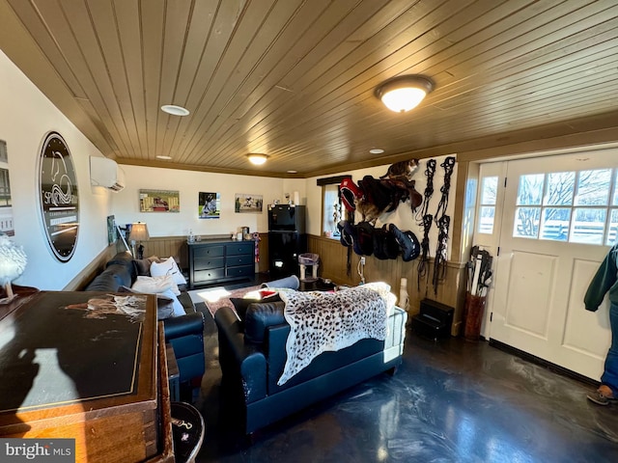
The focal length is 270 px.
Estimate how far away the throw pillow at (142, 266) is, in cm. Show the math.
Edges: (133, 262), (151, 262)
Real size ≈ 22.8 cm
Apparent size = 151 - 133 = 18 px
Distance = focal length · real size / apparent size = 270 · 22.8 / 18 = 342.0 cm
